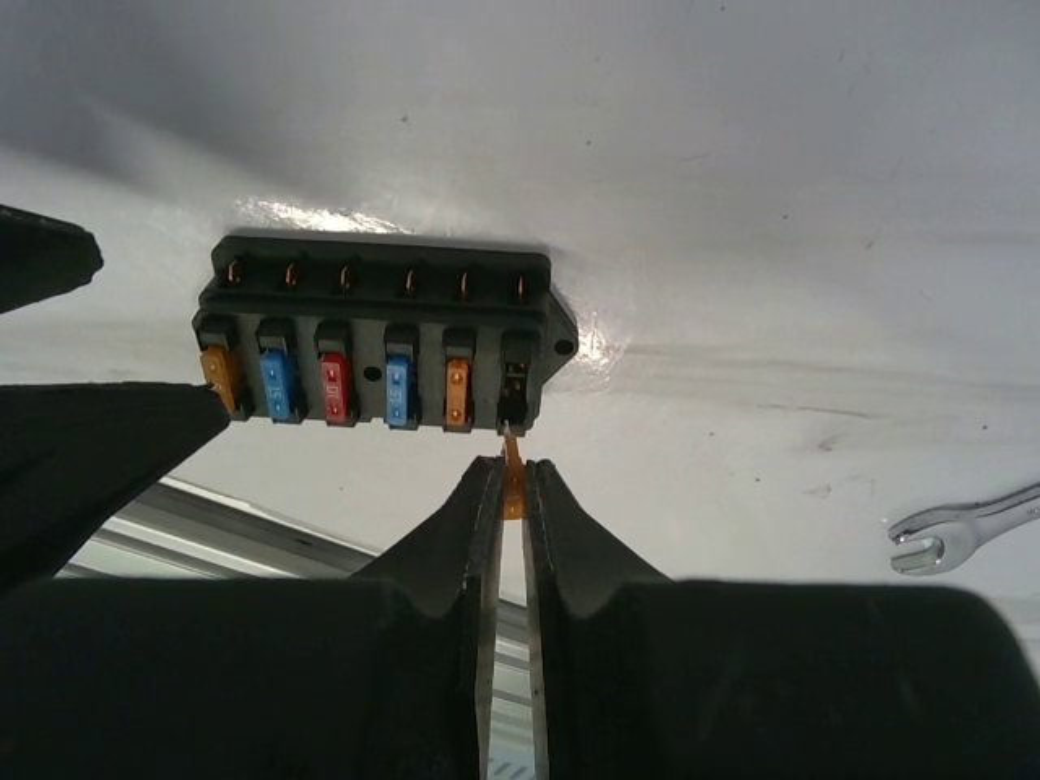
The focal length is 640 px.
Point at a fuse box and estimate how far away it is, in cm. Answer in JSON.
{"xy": [333, 332], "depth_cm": 16.4}
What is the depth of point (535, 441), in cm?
22.7
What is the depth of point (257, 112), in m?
0.162
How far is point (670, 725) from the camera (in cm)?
2.9
